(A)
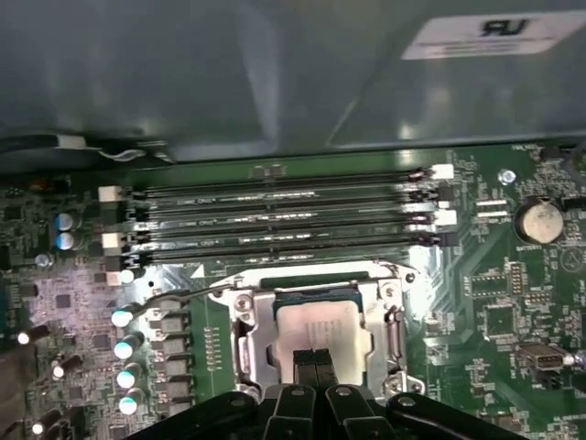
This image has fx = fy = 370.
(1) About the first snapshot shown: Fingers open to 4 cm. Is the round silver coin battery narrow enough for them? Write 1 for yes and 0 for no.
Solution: 1
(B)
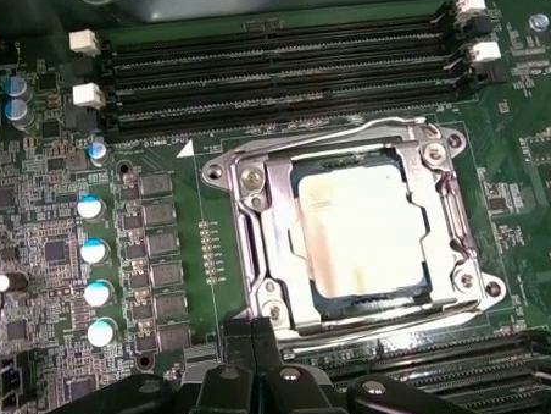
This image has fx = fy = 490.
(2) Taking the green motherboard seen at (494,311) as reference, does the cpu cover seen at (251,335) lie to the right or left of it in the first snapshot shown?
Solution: left
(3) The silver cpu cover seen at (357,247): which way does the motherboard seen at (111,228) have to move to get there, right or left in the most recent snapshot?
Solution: right
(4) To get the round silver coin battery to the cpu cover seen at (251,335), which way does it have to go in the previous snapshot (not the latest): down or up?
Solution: down
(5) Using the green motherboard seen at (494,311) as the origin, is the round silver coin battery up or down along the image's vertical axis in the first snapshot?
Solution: up
